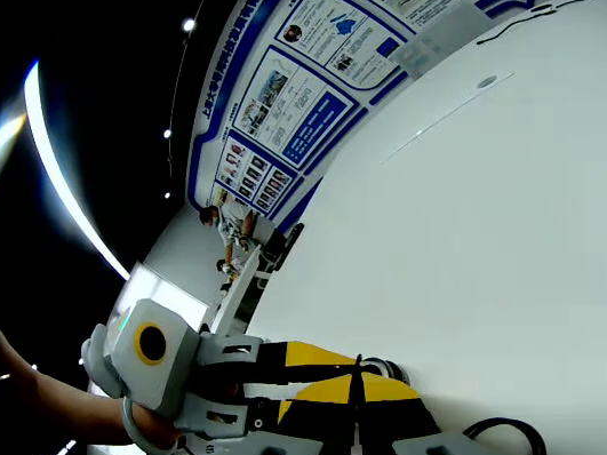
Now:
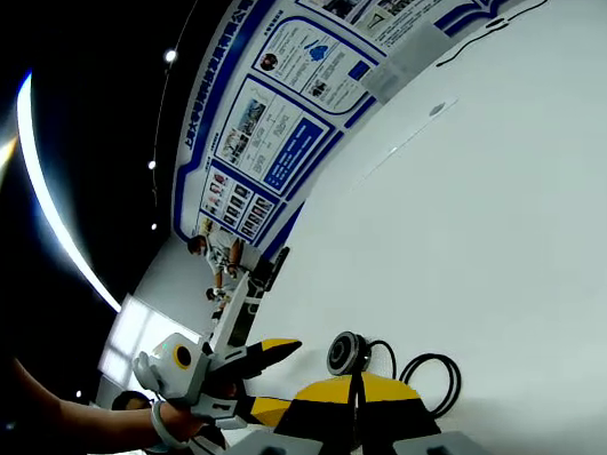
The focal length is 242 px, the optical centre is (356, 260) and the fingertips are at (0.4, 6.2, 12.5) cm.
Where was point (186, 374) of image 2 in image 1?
[158, 372]
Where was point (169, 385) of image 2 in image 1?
[132, 390]
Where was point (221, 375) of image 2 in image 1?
[214, 372]
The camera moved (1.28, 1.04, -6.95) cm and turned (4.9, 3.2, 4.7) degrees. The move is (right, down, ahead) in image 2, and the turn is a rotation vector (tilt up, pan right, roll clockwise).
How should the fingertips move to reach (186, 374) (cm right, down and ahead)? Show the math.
Same point in image 1: (158, 372)
Lens distortion: too large to triangulate
Estimated depth ≈ 18.8 cm
Right of the camera ≈ -18.0 cm
Down from the camera ≈ 12.0 cm
From the fingertips = (right, down, depth) - fingertips = (-18.0, 12.0, 18.8) - (0.4, 6.2, 12.5) = (-18.4, 5.8, 6.3) cm
Is that point where the fingertips would close? no
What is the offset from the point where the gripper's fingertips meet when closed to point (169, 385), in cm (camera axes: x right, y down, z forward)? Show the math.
Same point in image 1: (132, 390)
Lens distortion: too large to triangulate
Estimated depth ≈ 16.9 cm
Right of the camera ≈ -19.4 cm
Down from the camera ≈ 13.0 cm
From the fingertips = (right, down, depth) - fingertips = (-19.4, 13.0, 16.9) - (0.4, 6.2, 12.5) = (-19.8, 6.8, 4.4) cm
Is that point where the fingertips would close? no
